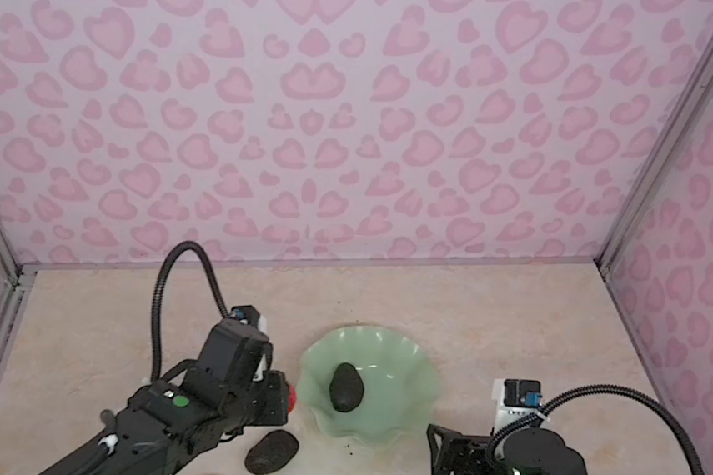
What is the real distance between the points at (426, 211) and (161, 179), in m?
0.49
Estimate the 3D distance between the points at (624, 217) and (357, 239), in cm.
50.0
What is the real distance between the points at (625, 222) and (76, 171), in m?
1.02
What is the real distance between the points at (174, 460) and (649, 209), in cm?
100.2
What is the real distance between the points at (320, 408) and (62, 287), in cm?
56.8
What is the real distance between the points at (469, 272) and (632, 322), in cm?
32.1
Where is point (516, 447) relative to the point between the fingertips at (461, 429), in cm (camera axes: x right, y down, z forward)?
-0.5, -1.7, -19.7
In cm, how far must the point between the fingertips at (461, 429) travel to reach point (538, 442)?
20.0
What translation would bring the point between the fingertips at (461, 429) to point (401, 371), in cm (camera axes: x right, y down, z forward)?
-3.1, -5.6, 23.0
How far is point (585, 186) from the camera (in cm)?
113.7
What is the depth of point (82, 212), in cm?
116.9
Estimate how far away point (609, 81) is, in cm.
98.1
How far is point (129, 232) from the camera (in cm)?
121.3
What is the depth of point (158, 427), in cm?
57.3
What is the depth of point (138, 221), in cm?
118.6
